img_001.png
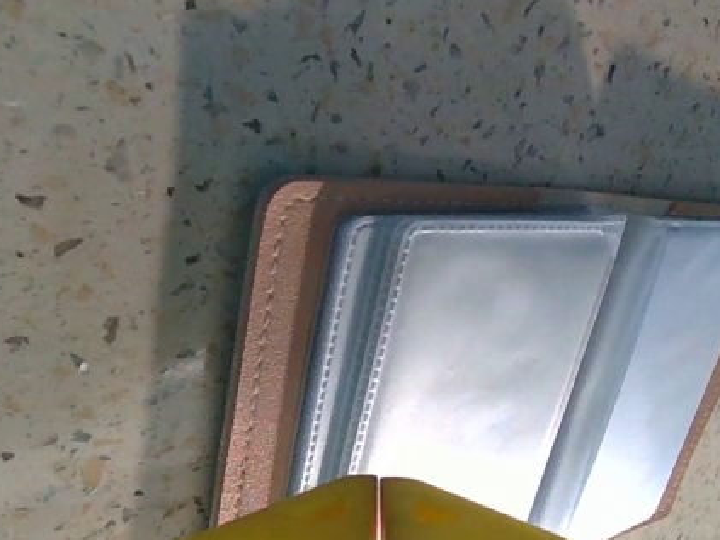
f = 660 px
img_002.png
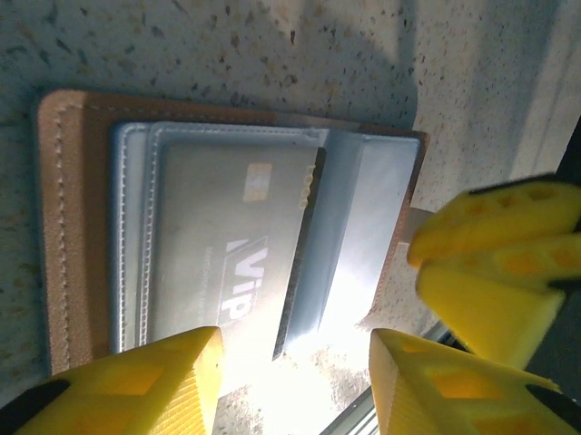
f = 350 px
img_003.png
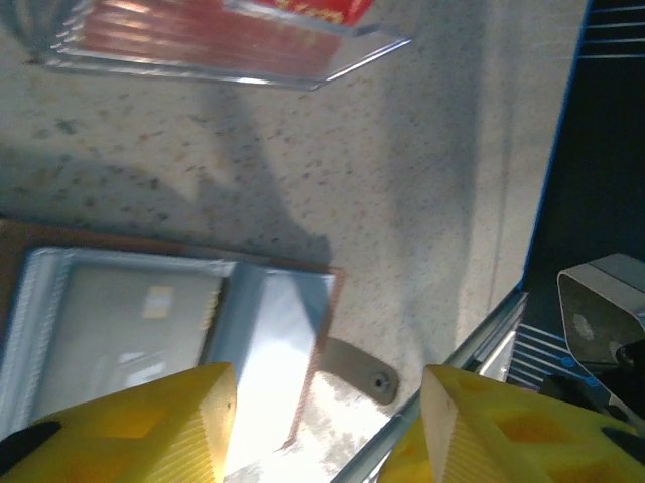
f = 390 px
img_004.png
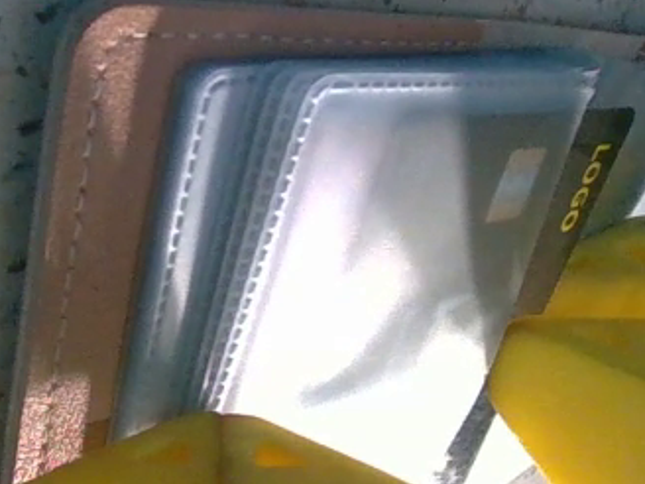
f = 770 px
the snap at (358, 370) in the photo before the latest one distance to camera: 215 mm
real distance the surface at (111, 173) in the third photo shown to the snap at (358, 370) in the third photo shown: 158 mm
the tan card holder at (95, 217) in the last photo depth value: 73 mm
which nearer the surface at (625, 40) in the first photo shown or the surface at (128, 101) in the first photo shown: the surface at (128, 101) in the first photo shown
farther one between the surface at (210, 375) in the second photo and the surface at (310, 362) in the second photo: the surface at (310, 362) in the second photo
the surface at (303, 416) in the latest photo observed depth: 106 mm
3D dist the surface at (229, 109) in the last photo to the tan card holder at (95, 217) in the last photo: 17 mm
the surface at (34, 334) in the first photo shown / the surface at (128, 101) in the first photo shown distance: 34 mm
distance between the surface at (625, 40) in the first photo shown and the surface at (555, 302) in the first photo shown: 54 mm
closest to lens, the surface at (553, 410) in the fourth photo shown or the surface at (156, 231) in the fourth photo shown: the surface at (156, 231) in the fourth photo shown
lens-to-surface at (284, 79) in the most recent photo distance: 75 mm
